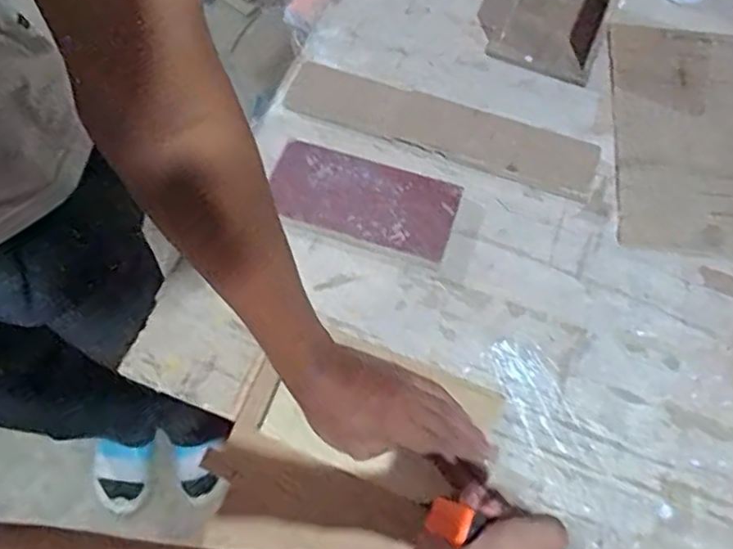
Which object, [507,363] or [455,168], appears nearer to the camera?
[507,363]

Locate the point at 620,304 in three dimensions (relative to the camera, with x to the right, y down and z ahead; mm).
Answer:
(244, 27, 584)

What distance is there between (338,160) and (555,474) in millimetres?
354

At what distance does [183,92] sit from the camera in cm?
29.9

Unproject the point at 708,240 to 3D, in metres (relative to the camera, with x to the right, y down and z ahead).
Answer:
(0.345, -0.036, 0.602)

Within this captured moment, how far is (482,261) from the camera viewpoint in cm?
60.5

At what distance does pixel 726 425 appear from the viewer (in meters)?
0.538

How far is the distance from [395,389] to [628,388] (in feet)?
0.716

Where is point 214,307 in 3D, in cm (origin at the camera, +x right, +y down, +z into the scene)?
(-14.2, 2.8, 59.0)

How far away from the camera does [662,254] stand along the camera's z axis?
1.965ft

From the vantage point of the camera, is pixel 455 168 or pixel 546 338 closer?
pixel 546 338

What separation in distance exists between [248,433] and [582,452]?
0.939 feet

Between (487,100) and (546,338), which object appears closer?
(546,338)

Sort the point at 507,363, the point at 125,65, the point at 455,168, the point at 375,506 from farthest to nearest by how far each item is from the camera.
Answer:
the point at 455,168 > the point at 507,363 > the point at 375,506 > the point at 125,65

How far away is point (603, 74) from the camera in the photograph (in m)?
0.675

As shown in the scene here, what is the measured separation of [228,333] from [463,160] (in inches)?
11.65

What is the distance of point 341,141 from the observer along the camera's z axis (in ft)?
2.133

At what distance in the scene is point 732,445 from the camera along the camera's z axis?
0.533 meters

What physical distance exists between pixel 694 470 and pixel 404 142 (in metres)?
0.404

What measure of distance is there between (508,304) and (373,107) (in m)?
0.262

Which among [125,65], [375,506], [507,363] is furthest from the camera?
[507,363]

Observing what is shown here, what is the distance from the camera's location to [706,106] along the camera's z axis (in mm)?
664

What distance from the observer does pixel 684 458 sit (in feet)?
1.747
